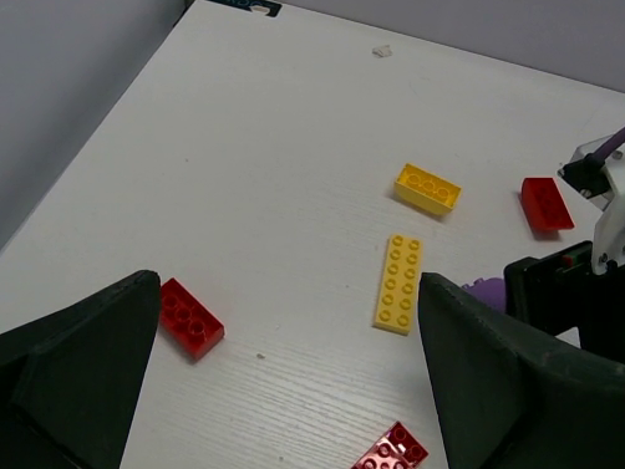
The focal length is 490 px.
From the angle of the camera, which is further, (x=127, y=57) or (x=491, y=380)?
(x=127, y=57)

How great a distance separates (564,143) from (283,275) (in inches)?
15.15

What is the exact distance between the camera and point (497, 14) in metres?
0.616

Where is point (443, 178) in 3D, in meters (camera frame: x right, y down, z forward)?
(0.143, -0.061, 0.535)

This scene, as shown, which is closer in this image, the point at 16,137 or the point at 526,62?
the point at 16,137

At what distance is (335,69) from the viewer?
61.6 cm

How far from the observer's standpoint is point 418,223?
49.8 cm

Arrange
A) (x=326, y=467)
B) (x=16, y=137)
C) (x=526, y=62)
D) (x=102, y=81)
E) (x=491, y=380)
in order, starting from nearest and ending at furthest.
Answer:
1. (x=491, y=380)
2. (x=326, y=467)
3. (x=16, y=137)
4. (x=102, y=81)
5. (x=526, y=62)

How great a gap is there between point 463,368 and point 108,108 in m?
0.609

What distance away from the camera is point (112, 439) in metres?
0.114

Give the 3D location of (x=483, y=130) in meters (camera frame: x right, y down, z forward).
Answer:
(0.204, -0.125, 0.584)

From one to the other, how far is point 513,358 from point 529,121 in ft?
1.939

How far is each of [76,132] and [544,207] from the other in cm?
52.1

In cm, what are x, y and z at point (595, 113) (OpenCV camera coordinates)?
(36.1, -15.4, 62.2)

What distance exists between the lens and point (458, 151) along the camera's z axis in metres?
0.561

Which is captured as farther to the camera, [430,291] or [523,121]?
[523,121]

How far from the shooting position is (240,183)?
1.647 feet

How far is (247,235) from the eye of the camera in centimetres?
46.9

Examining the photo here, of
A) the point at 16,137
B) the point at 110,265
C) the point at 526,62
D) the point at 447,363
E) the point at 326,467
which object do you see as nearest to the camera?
the point at 447,363

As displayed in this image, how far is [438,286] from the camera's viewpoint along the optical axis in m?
0.127

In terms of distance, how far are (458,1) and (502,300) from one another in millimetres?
405

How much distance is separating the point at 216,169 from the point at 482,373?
0.446m

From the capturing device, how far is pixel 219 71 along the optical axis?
59.3 centimetres
